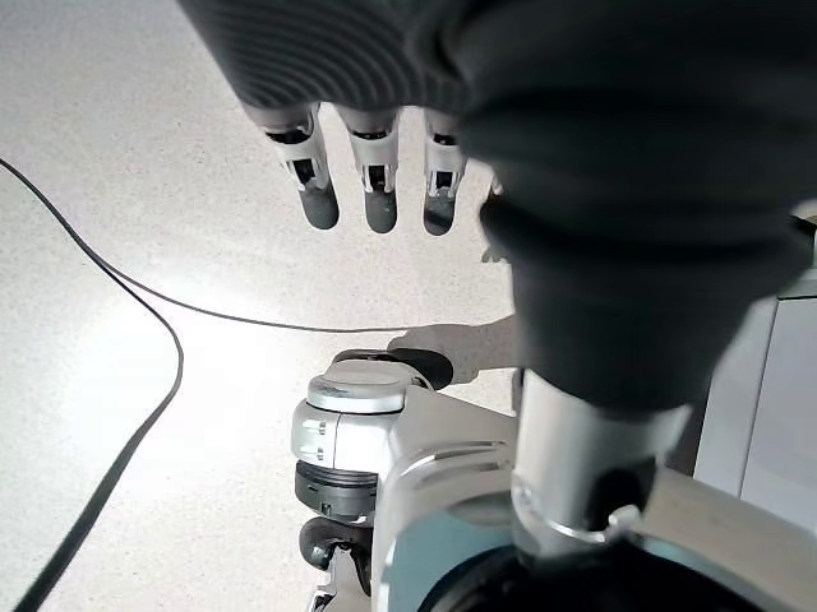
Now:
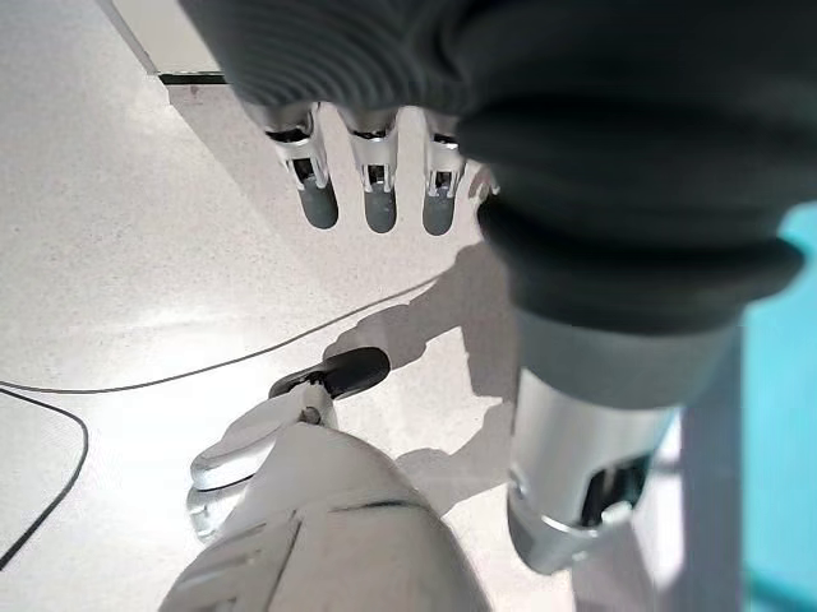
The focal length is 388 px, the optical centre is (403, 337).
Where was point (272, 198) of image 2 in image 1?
[407, 185]
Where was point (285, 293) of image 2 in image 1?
[382, 274]
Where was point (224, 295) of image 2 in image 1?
[328, 253]
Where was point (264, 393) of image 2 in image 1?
[326, 357]
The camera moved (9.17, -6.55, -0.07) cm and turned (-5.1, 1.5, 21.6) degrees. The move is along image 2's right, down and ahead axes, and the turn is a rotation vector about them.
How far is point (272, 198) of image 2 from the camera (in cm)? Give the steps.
Same point in image 1: (407, 185)
Lens distortion: small
Without the rotation = (407, 185) rotated by (5.1, -1.5, -21.6) degrees = (332, 156)
Shift in x = 332 − 272 = 60 px
Pixels from centre = 332 − 403 = -71 px
Depth = (focal length × move right − pixels from centre × move ahead) ÷ shift = (388 × 9.17 − (-71) × (-0.07)) ÷ 60 = (3557.96 − 4.97) ÷ 60 = 3552.99 ÷ 60 = 59.2 cm
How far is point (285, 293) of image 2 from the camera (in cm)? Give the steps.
Same point in image 1: (382, 274)
Lens distortion: small
Without the rotation = (382, 274) rotated by (5.1, -1.5, -21.6) degrees = (343, 253)
Shift in x = 343 − 285 = 58 px
Pixels from centre = 343 − 403 = -60 px
Depth = (focal length × move right − pixels from centre × move ahead) ÷ shift = (388 × 9.17 − (-60) × (-0.07)) ÷ 58 = (3557.96 − 4.2) ÷ 58 = 3553.76 ÷ 58 = 61.3 cm
